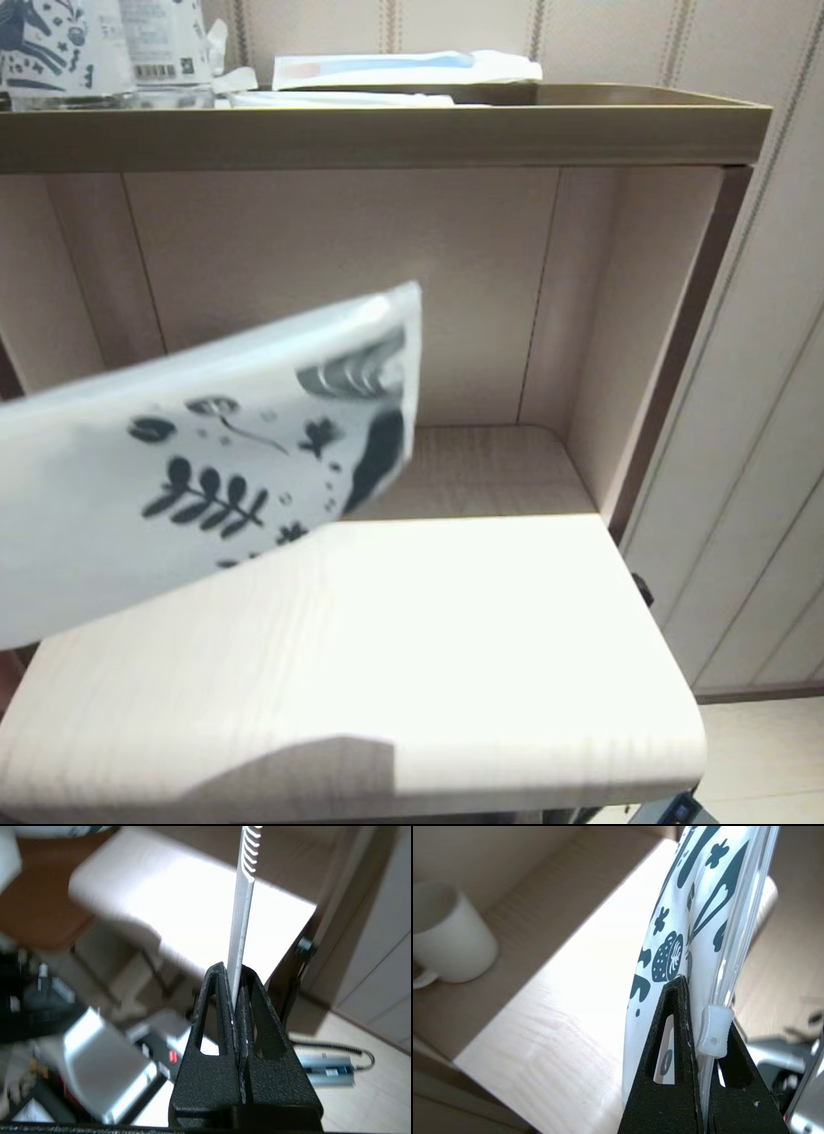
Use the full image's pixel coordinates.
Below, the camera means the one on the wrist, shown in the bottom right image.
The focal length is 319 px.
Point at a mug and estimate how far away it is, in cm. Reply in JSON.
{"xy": [439, 933], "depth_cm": 33.7}
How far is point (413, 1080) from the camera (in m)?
0.577
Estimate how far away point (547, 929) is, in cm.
44.2
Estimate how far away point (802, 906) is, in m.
1.410
